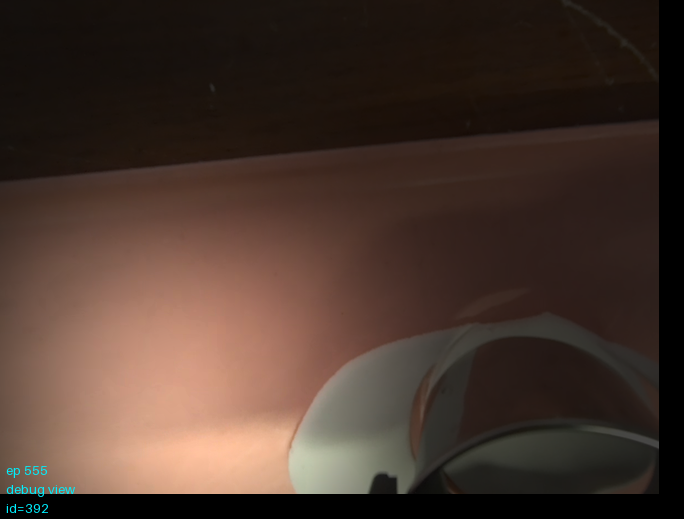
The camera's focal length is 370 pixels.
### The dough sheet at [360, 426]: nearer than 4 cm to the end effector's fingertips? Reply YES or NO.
YES

